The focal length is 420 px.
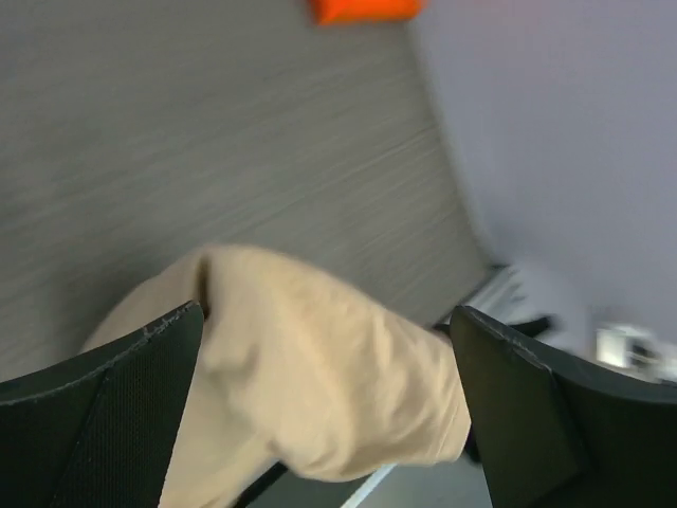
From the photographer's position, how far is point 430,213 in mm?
686

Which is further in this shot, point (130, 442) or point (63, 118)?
point (63, 118)

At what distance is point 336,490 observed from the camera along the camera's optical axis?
0.577 metres

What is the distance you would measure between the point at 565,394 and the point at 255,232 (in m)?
0.457

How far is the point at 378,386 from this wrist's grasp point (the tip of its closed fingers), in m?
0.184

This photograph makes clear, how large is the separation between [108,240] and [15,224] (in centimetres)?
7.6

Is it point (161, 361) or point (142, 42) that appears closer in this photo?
point (161, 361)

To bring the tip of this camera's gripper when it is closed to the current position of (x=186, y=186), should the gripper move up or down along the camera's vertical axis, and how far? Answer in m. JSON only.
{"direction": "up", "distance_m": 0.095}

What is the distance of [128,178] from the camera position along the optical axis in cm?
42.4

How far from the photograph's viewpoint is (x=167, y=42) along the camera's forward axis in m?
0.445

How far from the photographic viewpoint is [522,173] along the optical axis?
691mm

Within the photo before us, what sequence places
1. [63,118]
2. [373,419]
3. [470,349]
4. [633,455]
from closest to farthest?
[633,455] → [470,349] → [373,419] → [63,118]

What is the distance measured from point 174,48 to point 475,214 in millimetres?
549

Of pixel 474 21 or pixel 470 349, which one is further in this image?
pixel 474 21

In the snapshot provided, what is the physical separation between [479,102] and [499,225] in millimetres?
227

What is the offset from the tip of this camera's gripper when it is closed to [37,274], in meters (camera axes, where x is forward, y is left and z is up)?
(0.231, 0.276, 0.001)

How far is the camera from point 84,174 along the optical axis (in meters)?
0.401

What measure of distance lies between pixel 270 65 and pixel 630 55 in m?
0.451

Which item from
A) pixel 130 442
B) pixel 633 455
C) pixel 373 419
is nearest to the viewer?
pixel 633 455

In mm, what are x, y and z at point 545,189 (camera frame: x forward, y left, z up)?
(674, -336, 108)

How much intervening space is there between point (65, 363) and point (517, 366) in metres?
0.100

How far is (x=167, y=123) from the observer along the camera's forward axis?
0.446 m

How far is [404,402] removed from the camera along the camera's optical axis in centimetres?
31.9

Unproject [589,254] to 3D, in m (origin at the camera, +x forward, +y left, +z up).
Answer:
(0.670, -0.407, 0.003)

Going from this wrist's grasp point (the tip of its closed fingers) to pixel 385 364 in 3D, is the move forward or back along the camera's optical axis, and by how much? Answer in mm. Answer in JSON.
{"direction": "forward", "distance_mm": 165}

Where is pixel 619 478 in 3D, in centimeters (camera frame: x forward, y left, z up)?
(6.6, -4.5, -3.6)

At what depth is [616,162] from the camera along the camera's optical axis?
579 mm
